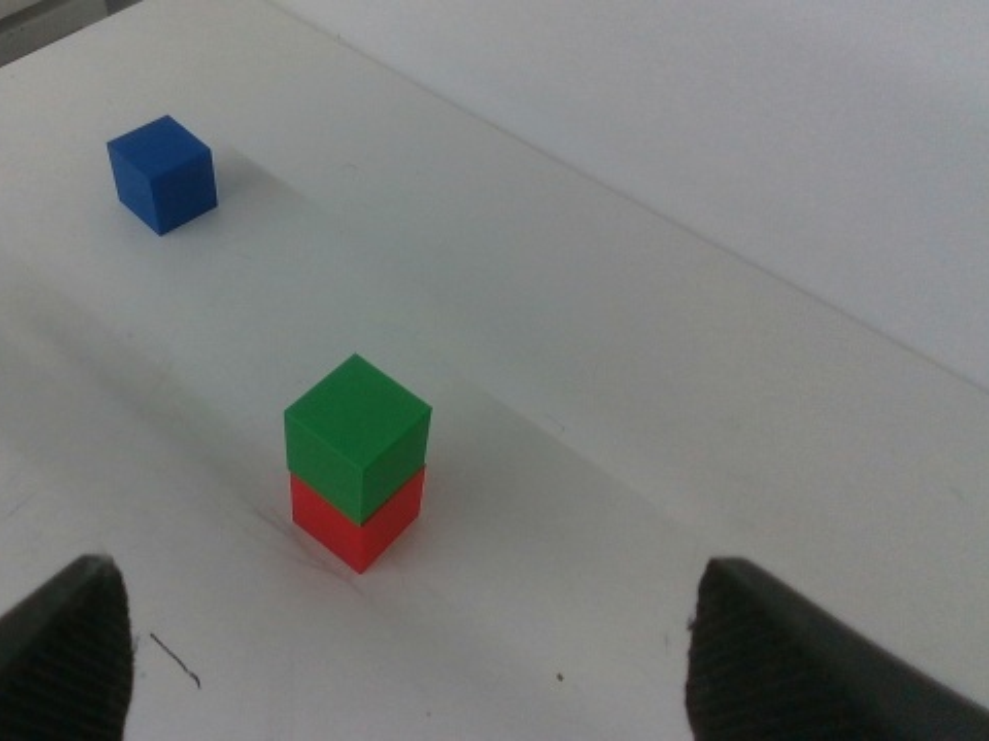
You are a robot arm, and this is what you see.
The axial distance from the jaws to the green cube located at (359, 420) is 12 in.
To bring the tool in line with the green cube located at (359, 420), nudge it left.
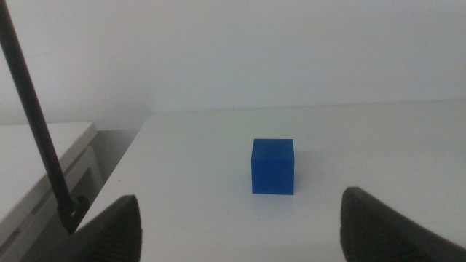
The axial distance from the jaws to the thin black rod located at (9, 38) is 11 in.
To bring the tool in line with the blue cube located at (272, 159), nudge it right.
